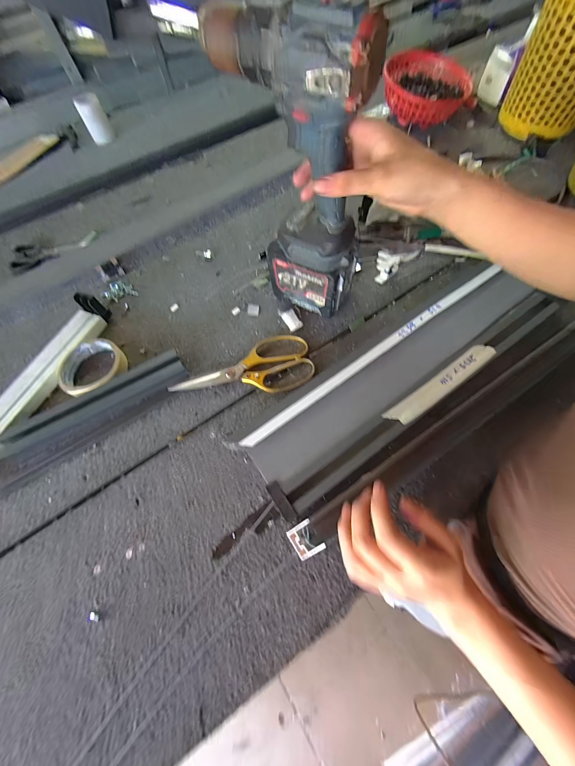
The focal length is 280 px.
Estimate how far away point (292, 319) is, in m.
0.42
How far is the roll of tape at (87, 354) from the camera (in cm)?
40.3
